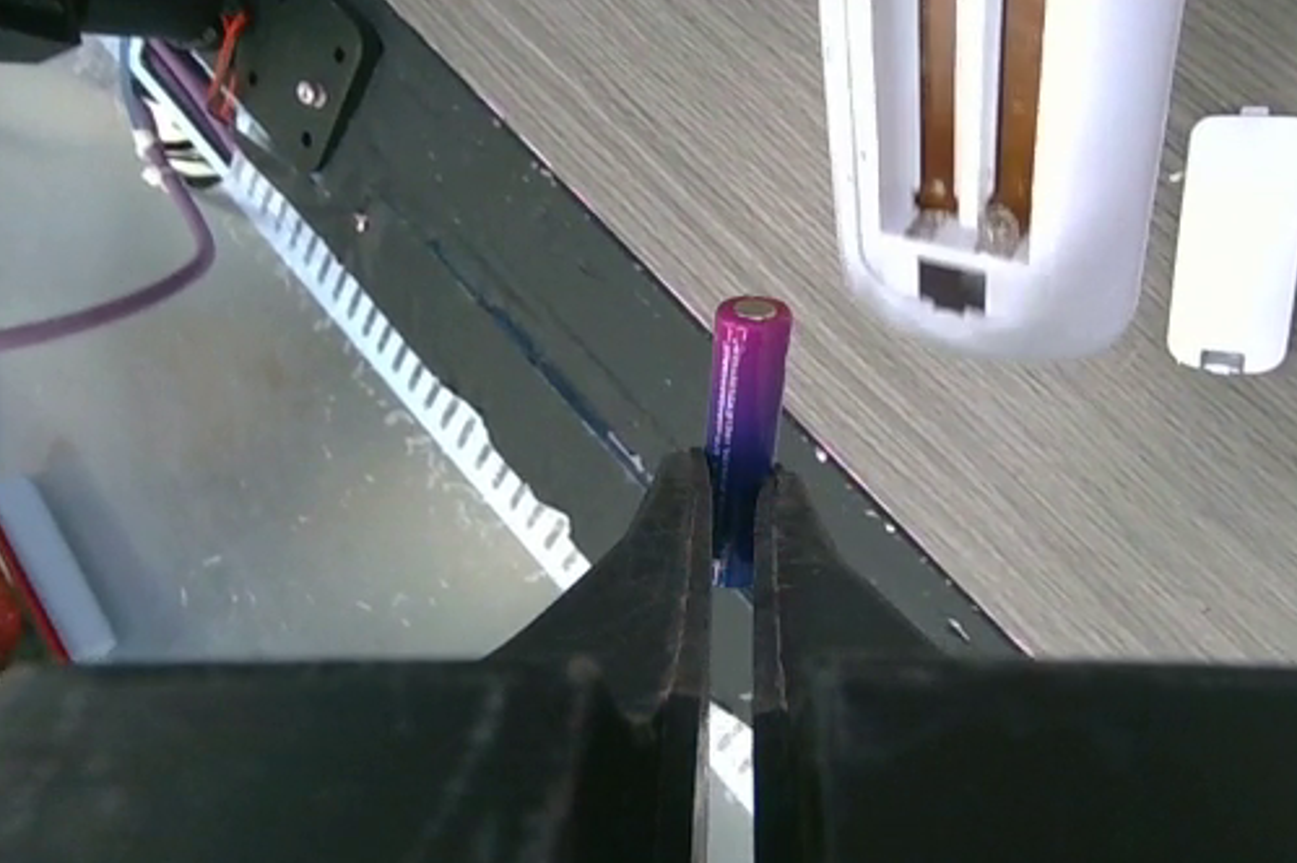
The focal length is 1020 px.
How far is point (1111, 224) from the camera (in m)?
0.127
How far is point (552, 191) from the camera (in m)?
0.354
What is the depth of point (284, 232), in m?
0.436
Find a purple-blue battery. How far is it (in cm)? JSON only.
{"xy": [749, 326], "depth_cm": 13.7}
